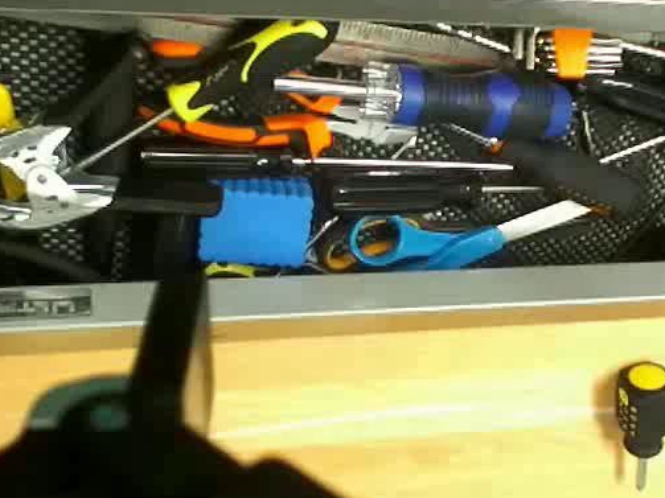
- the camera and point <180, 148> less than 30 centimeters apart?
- nope
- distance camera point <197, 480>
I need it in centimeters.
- Estimated at 9.8 centimeters.
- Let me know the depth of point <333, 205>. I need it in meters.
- Estimated at 0.588 meters.
